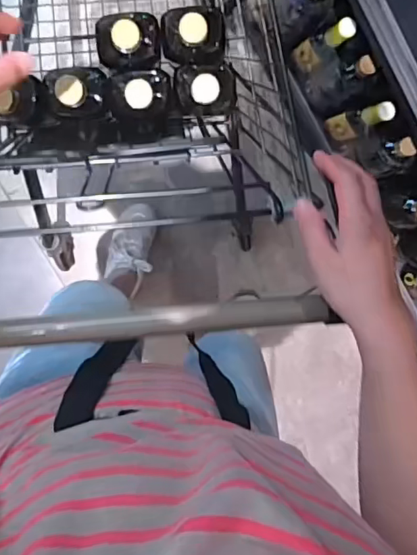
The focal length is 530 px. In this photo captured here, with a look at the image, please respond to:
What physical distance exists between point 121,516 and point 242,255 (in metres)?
1.096

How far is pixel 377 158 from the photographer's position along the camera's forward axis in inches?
39.89

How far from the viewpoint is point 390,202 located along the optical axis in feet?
3.559

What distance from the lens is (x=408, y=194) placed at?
1049 mm

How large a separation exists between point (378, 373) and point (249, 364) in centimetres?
33.6

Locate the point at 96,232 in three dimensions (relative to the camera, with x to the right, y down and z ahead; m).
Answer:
(-0.278, -0.113, 1.299)

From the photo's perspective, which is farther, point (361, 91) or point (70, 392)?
point (361, 91)

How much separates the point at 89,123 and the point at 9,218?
604mm

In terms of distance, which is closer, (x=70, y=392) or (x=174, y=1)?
(x=70, y=392)

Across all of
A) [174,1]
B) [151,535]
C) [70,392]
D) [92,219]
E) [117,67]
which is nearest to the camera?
[151,535]

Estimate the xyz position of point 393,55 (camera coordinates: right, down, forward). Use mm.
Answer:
(284, -343, 799)

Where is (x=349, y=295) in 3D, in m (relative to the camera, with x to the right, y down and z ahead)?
(0.113, 0.014, 0.431)

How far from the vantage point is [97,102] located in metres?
0.699

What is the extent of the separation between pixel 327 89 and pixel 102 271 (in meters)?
0.669

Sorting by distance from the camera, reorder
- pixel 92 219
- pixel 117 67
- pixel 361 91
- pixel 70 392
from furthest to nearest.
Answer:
pixel 92 219
pixel 361 91
pixel 117 67
pixel 70 392

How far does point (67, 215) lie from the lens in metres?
1.286

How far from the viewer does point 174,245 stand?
1.299 meters

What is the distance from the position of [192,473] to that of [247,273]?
42.58 inches

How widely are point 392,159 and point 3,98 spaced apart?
0.708m

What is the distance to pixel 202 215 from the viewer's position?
1269 mm

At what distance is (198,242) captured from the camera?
1292 millimetres

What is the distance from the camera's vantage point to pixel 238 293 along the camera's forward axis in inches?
52.84

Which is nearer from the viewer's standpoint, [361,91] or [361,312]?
[361,312]
